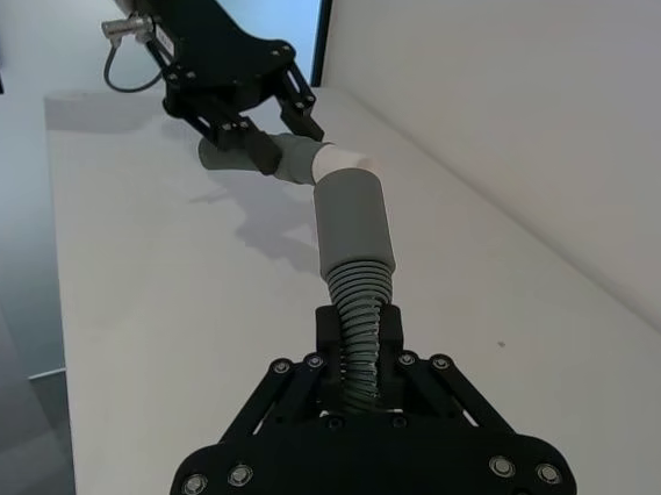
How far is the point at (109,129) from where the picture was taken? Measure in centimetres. 54.7 cm
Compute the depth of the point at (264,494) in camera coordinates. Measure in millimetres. 97 mm
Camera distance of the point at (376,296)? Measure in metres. 0.164 m
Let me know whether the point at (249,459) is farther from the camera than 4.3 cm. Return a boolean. true
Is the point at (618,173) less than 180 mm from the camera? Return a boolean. false
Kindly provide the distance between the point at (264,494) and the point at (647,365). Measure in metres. 0.362 m
